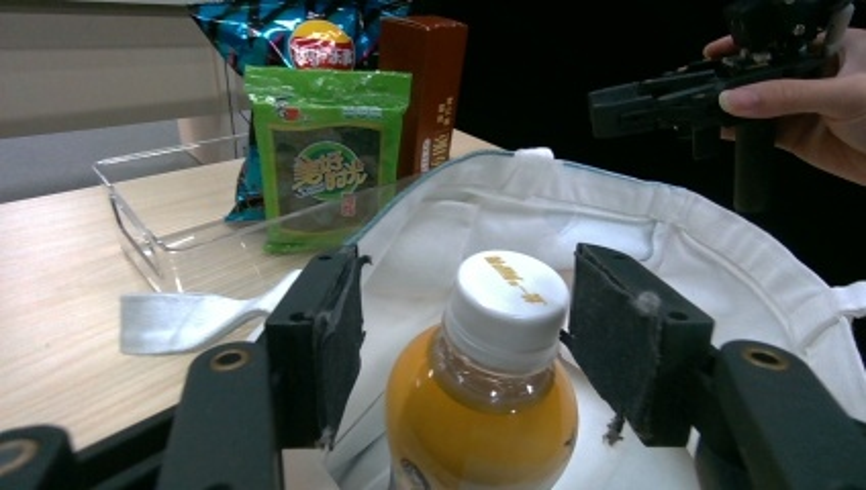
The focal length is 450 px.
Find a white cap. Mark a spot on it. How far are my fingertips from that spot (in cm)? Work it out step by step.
Where the fingertips would meet: pixel (470, 274), depth ~ 11.4 cm
White cap: pixel (507, 311), depth ~ 10.5 cm
Forward = object depth - fingertip depth = 10.5 - 11.4 = -0.9 cm
Right of the fingertips ~ 0.8 cm
Down from the fingertips ~ 0.8 cm
Straight-line distance = sqrt(forward**2 + right**2 + down**2) = sqrt((-0.9)**2 + 0.8**2 + 0.8**2) = 1.4 cm
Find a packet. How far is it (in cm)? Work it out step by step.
Location: (329, 113)
Opposite edges: (261, 159), (397, 164)
Apparent size = sqrt((397 - 261)**2 + (164 - 159)**2) = 136 px
Actual size ~ 10.4 cm
Distance = focal length * actual size / apparent size = 450 * 10.4 / 136 = 34.4 cm
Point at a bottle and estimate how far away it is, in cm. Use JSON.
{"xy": [478, 393], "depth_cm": 11.7}
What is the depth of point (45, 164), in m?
1.78
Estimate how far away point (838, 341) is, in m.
0.20
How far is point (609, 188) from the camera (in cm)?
28.7
